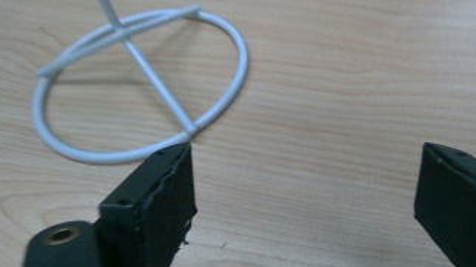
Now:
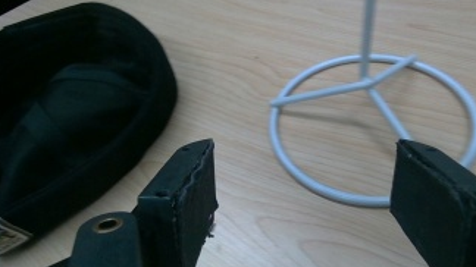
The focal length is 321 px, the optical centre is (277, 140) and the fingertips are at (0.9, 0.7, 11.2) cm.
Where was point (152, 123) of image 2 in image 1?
out of view
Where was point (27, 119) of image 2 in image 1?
out of view
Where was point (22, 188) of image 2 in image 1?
out of view
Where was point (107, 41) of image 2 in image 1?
out of view
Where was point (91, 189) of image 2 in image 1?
out of view
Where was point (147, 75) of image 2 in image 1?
out of view
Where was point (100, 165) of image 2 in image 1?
out of view
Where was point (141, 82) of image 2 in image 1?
out of view
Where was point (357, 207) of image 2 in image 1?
[112, 165]
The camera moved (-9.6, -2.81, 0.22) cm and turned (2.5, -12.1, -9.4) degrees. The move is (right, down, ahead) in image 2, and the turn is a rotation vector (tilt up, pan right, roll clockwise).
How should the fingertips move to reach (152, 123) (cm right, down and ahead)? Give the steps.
Same point in image 1: out of view, so can't triangulate
Estimated depth: about 22.4 cm
Right of the camera = (x - centre x) * depth / focal length = (152 - 277) * 22.4 / 321 = -8.7 cm
Down from the camera = (y - centre y) * depth / focal length = (123 - 140) * 22.4 / 321 = -1.2 cm
Offset = (right, down, depth) - fingertips = (-8.7, -1.2, 22.4) - (0.9, 0.7, 11.2) = (-9.6, -1.9, 11.2) cm
Would closing now pinch that exact spot? no
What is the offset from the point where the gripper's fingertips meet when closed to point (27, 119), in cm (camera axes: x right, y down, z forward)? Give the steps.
Same point in image 1: out of view, so can't triangulate
Estimated depth: about 21.0 cm
Right of the camera: about -16.6 cm
Down from the camera: about -1.4 cm
Offset = (right, down, depth) - fingertips = (-16.6, -1.4, 21.0) - (0.9, 0.7, 11.2) = (-17.5, -2.1, 9.8) cm
Would closing now pinch that exact spot? no
